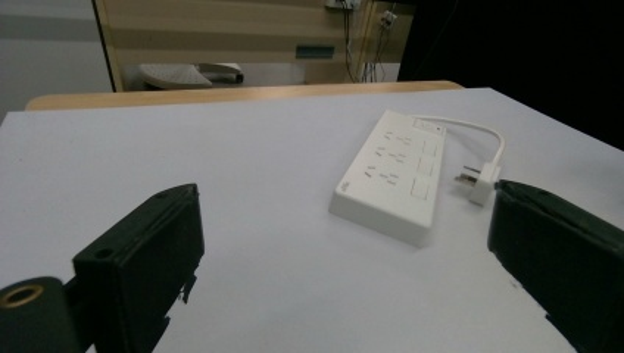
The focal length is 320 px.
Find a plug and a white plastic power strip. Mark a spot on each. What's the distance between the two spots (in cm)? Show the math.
Plug: at (480, 180), depth ~ 31.4 cm
White plastic power strip: at (386, 189), depth ~ 29.0 cm
Difference across the image ~ 9.9 cm
Depth difference = 31.4 - 29.0 = 2.4 cm
Straight-line distance = sqrt(difference across the image**2 + depth difference**2) = sqrt(9.9**2 + 2.4**2) = 10.2 cm
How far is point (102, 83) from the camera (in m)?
1.22
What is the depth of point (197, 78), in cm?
172.4
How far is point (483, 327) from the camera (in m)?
0.22
